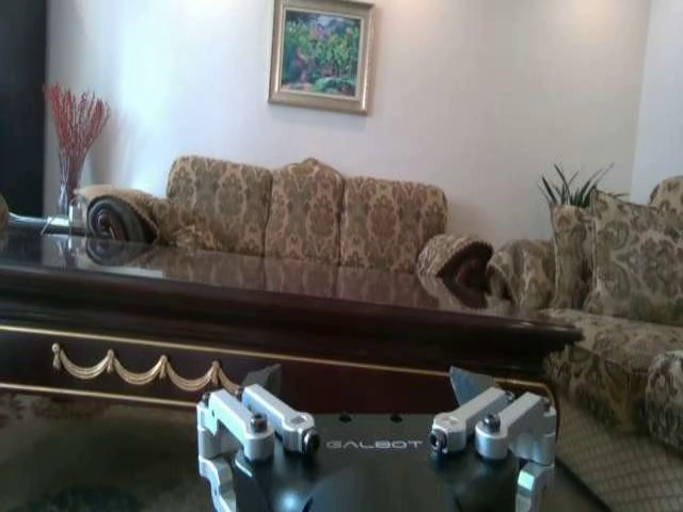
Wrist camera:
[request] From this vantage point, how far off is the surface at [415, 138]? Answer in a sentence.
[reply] The camera sees the surface at [415, 138] at a depth of 281 cm.
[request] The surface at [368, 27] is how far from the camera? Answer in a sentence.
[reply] The camera's distance to the surface at [368, 27] comes out to 276 cm.
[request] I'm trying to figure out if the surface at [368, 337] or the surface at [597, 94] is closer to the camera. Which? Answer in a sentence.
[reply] Between the surface at [368, 337] and the surface at [597, 94], the one that comes first in depth is the surface at [368, 337].
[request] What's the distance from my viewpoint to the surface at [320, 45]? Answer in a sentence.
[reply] The camera sees the surface at [320, 45] at a depth of 278 cm.
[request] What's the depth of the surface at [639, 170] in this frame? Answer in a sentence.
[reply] The depth of the surface at [639, 170] is 285 cm.
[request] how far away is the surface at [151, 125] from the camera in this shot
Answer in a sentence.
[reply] The distance between the lens and the surface at [151, 125] is 280 cm.
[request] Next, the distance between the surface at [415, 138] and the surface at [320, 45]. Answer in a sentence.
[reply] The actual distance between the surface at [415, 138] and the surface at [320, 45] is close to 94 cm.
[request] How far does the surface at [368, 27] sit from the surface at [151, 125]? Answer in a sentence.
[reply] The real-world distance between the surface at [151, 125] and the surface at [368, 27] is approximately 186 cm.
